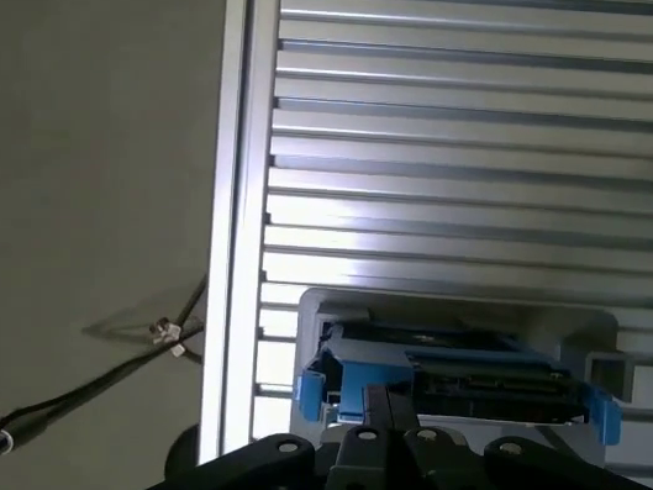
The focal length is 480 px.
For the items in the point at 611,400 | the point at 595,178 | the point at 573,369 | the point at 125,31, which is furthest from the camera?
the point at 125,31

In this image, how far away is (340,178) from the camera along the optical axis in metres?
0.334

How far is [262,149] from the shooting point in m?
0.338

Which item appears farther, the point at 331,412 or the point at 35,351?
the point at 35,351

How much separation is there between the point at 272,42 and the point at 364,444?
0.989 feet

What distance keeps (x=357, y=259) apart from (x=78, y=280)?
1057 millimetres

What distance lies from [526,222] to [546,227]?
1.4 centimetres

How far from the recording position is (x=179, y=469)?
1.153m

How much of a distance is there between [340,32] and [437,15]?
6.8 centimetres

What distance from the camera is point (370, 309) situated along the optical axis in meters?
0.327

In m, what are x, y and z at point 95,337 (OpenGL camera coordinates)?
(-0.557, -0.224, -1.188)

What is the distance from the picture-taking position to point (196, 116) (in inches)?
45.90

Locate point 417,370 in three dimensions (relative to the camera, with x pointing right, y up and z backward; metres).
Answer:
(0.034, -0.047, -0.180)

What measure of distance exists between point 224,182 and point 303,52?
0.344 feet

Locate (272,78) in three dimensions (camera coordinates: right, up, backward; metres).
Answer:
(-0.037, 0.115, -0.337)

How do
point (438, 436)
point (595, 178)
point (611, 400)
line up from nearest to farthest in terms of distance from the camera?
point (438, 436) → point (611, 400) → point (595, 178)

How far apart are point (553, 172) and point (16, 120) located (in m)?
1.279

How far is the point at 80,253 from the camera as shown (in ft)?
3.894

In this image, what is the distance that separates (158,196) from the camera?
1174 mm

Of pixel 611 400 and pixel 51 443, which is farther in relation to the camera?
pixel 51 443

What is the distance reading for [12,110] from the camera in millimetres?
1196

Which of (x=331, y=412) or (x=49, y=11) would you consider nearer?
(x=331, y=412)

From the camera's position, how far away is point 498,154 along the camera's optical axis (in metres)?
0.326
